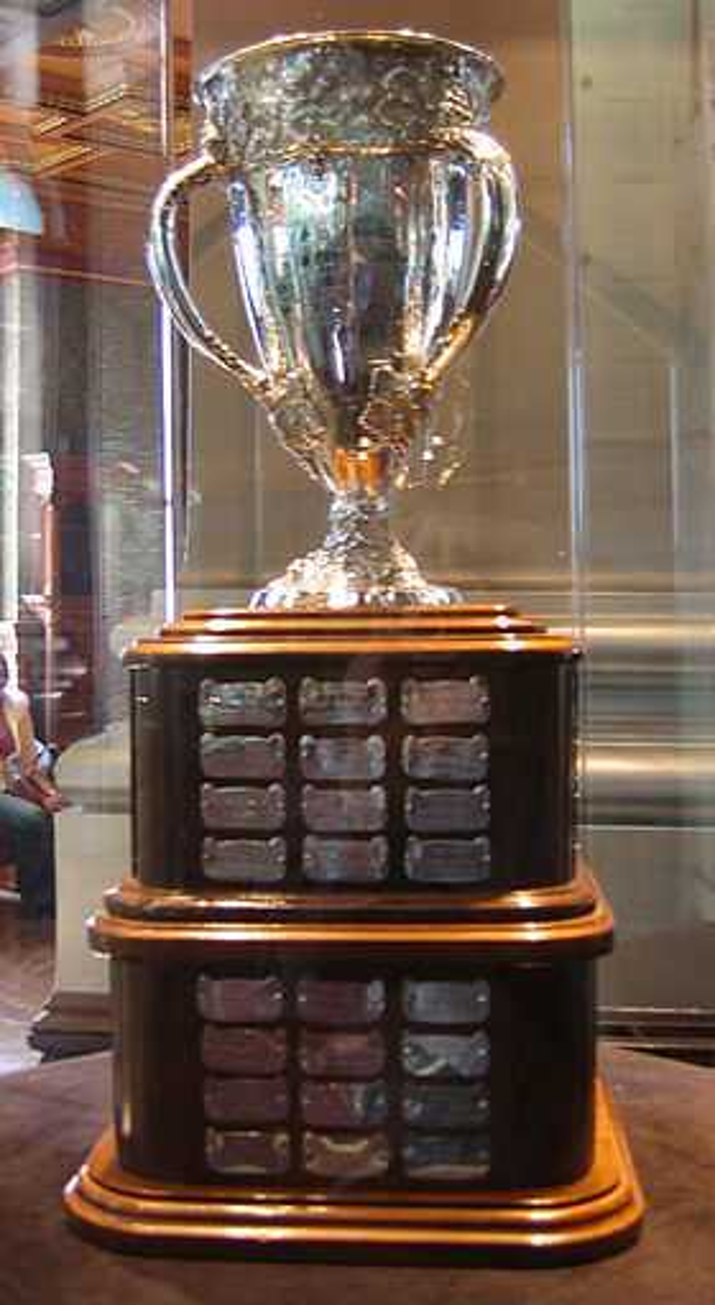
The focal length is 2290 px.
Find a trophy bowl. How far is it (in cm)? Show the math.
Position in the image: (353, 271)
Edges: (348, 31), (353, 603)
Size in the image = √((353 - 348)² + (603 - 31)²) = 572 px
Actual size ≈ 33.6 cm
Depth = focal length · actual size / size in the image = 2290 · 33.6 / 572 = 134.5 cm
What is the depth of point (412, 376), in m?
1.37
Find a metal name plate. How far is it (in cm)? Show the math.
Position in the image: (241, 703)
Edges: (200, 703), (284, 701)
Size in the image = √((284 - 200)² + (703 - 701)²) = 84 px
Actual size ≈ 4.2 cm
Depth = focal length · actual size / size in the image = 2290 · 4.2 / 84 = 114.5 cm
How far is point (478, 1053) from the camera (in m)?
1.13
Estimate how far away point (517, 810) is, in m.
1.13
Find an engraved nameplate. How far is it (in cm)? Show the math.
Position in the image: (445, 701)
Edges: (402, 701), (489, 701)
Size in the image = 489 - 402 = 87 px
Actual size ≈ 4.3 cm
Depth = focal length · actual size / size in the image = 2290 · 4.3 / 87 = 113.2 cm
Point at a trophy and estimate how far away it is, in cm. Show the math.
Position in the image: (353, 746)
Edges: (353, 31), (363, 1247)
Size in the image = √((363 - 353)² + (1247 - 31)²) = 1216 px
Actual size ≈ 60.2 cm
Depth = focal length · actual size / size in the image = 2290 · 60.2 / 1216 = 113.4 cm
